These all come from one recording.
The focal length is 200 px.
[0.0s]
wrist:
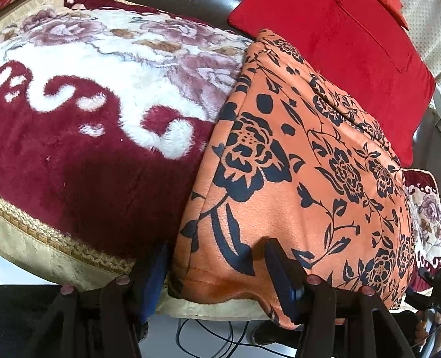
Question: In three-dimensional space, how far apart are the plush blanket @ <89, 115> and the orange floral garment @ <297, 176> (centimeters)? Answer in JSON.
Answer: {"result_cm": 16.1}

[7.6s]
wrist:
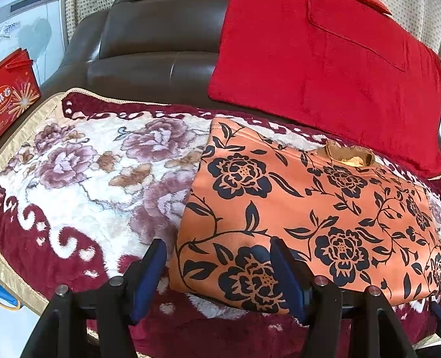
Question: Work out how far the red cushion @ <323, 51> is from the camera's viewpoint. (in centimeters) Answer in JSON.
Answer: {"result_cm": 41.8}

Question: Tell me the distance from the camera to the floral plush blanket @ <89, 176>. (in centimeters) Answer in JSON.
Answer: {"result_cm": 27.1}

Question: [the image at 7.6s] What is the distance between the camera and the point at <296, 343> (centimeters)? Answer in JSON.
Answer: {"result_cm": 13.6}

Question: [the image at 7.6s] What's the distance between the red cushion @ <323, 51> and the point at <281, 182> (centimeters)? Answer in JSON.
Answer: {"result_cm": 46.9}

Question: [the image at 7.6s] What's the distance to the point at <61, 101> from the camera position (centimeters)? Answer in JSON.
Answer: {"result_cm": 40.5}

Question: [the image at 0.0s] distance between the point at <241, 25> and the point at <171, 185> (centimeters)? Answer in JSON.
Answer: {"result_cm": 46.7}

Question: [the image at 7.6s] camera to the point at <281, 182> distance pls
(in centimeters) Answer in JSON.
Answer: {"result_cm": 23.4}

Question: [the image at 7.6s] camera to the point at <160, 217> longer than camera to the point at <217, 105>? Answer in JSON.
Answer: {"result": false}

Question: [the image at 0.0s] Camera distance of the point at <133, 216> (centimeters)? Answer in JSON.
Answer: {"result_cm": 10.7}

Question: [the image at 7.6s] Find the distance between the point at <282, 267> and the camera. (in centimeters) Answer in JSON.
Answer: {"result_cm": 8.9}

